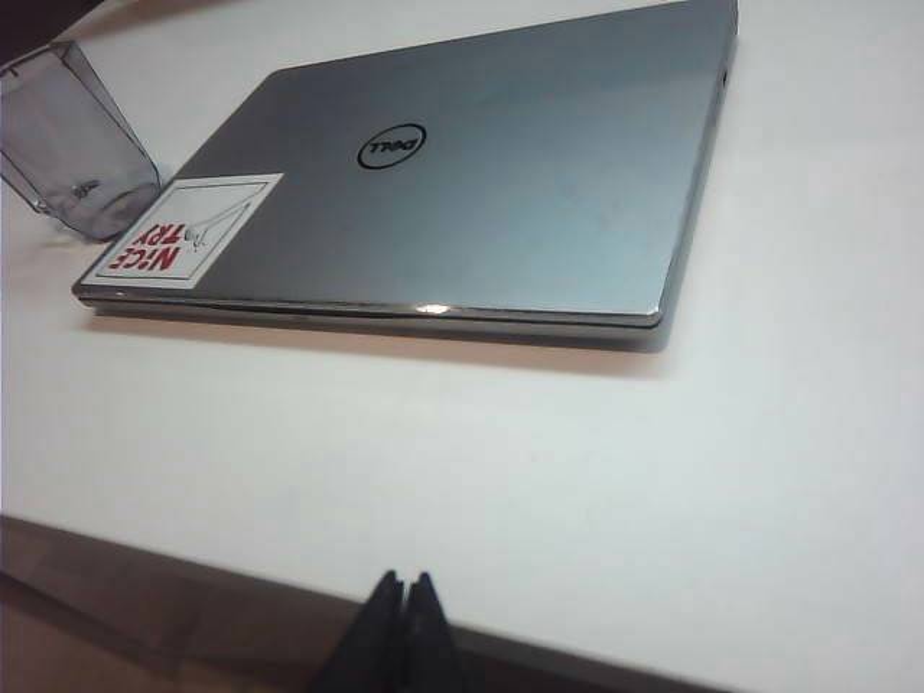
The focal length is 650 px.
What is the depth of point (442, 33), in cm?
48.6
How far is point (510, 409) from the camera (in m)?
0.238
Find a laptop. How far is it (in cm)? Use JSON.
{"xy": [493, 186], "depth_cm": 30.1}
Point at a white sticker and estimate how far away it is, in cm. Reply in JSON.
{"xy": [171, 246], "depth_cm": 36.1}
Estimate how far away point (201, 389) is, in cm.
30.3
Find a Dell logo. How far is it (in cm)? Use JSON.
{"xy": [390, 147], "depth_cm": 35.5}
